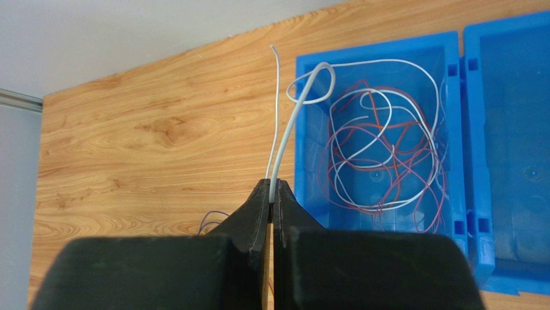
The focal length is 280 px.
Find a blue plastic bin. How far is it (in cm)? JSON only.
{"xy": [505, 70], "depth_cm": 29.5}
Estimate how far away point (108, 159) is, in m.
0.58
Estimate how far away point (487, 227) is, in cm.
22.0
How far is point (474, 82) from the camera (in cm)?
23.4
